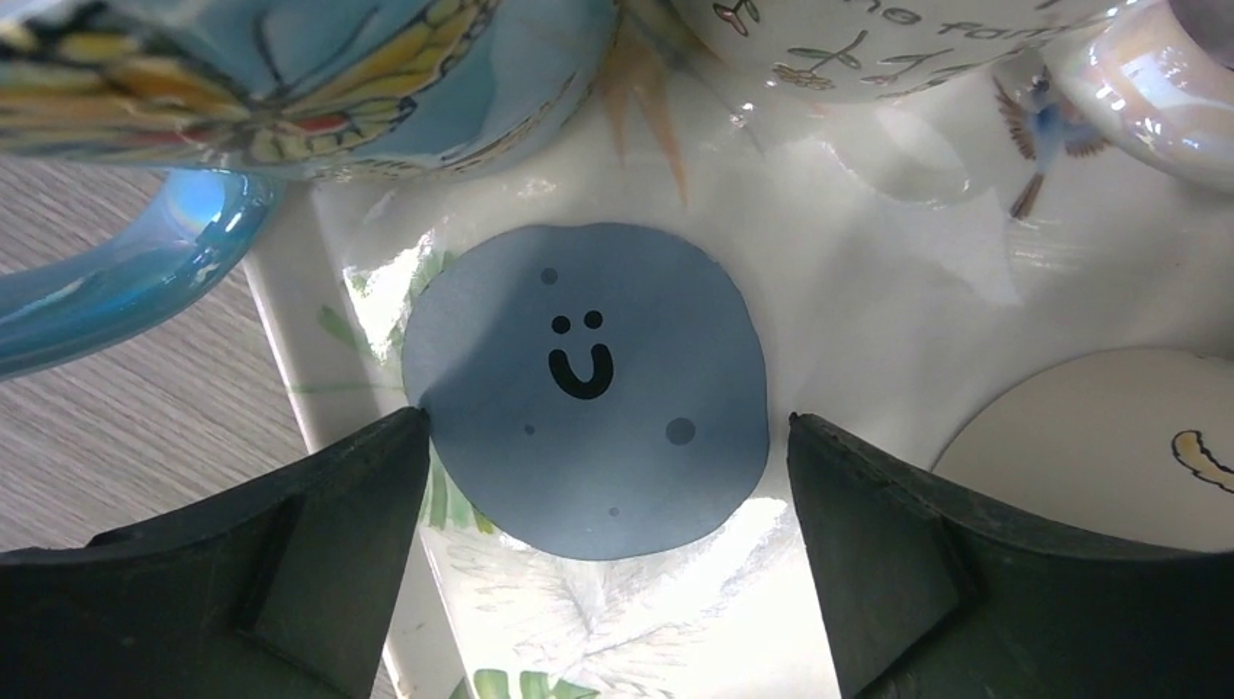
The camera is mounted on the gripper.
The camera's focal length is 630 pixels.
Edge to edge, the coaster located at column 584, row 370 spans 3.4 inches.
